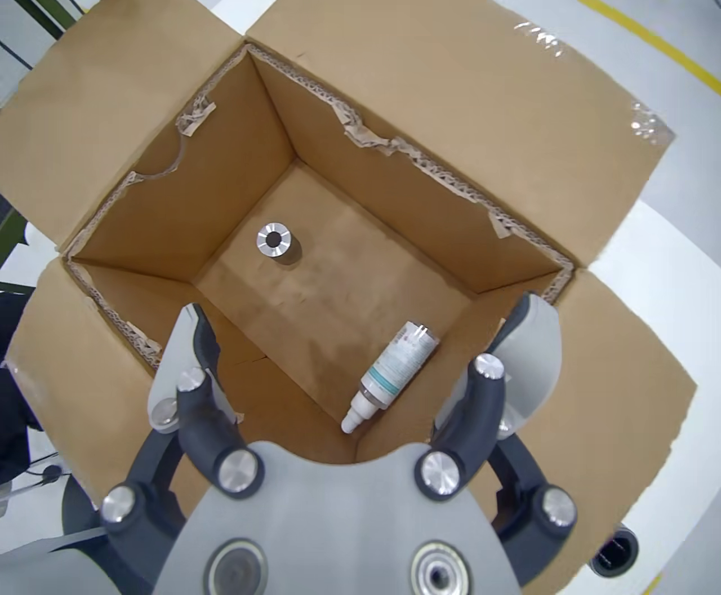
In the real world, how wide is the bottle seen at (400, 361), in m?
roughly 0.041 meters

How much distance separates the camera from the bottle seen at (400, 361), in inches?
roughly 10.8 inches

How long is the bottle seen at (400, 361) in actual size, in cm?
roughly 14.7 centimeters

